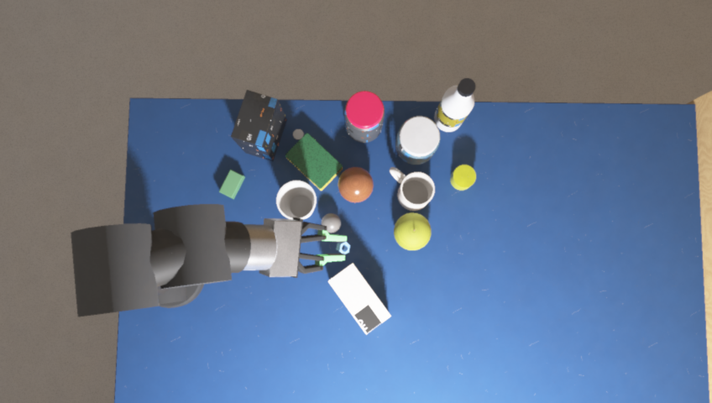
The z-distance from the camera to the cup at <296, 200> is 134cm.
The z-distance from the camera to the jar at <363, 116> is 123cm.
The z-distance from the camera to the ball at <355, 185> is 128cm.
The z-distance from the camera to the box at <359, 298> is 124cm.
The z-distance from the camera to the spot at <392, 168> is 128cm.
The z-distance from the camera to the spot at <285, 28> is 221cm.
The distance from the camera to the spot at <34, 106> exceeds that to the spot at <374, 121> by 95cm.
